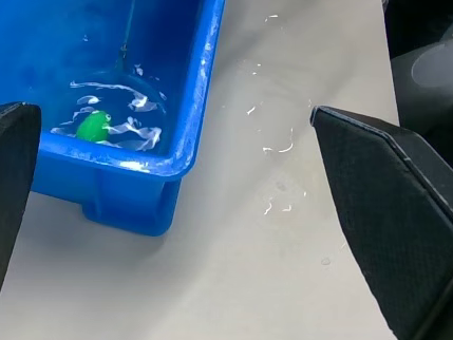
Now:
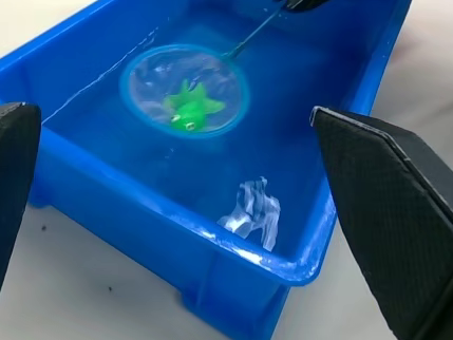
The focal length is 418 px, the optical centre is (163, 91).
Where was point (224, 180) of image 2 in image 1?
[103, 88]
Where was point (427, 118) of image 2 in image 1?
out of view
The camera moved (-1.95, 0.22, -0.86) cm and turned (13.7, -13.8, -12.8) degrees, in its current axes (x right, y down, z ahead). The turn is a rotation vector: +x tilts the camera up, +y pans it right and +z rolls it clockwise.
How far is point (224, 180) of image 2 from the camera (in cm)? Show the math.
Match in image 1: (103, 88)
Lens distortion: small
Corrected for the turn = (103, 88) rotated by (-13.7, 13.8, 12.8) degrees = (194, 187)
Parallax in x = 194 − 224 = -30 px
Pixels from centre = 194 − 163 = 31 px
Depth = (focal length × move right − pixels from centre × move ahead) ÷ parallax = (418 × (-1.95) − 31 × (-0.86)) ÷ (-30) = (-815.1 − (-26.66)) ÷ (-30) = -788.44 ÷ (-30) = 26.3 cm
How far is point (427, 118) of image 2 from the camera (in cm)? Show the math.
Match in image 1: out of view, so can't triangulate
Depth ≈ 34.7 cm
